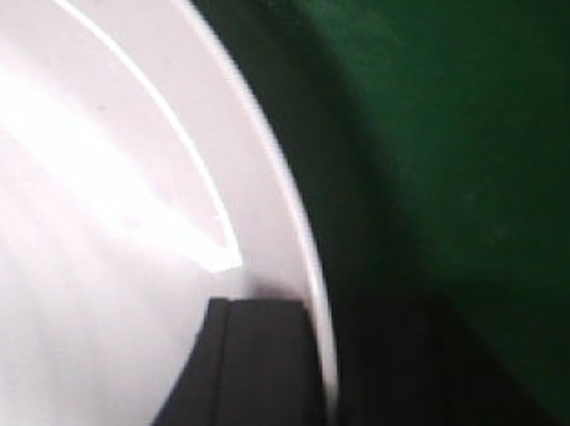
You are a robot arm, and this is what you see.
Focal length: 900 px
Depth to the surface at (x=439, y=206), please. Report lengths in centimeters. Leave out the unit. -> 12.3
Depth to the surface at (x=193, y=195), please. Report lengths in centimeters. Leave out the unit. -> 13.0
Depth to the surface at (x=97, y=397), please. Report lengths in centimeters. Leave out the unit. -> 15.8
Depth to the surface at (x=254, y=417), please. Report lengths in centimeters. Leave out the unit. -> 9.0
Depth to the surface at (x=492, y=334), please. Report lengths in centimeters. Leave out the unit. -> 12.4
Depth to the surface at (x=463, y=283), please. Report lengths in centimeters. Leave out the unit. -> 12.4
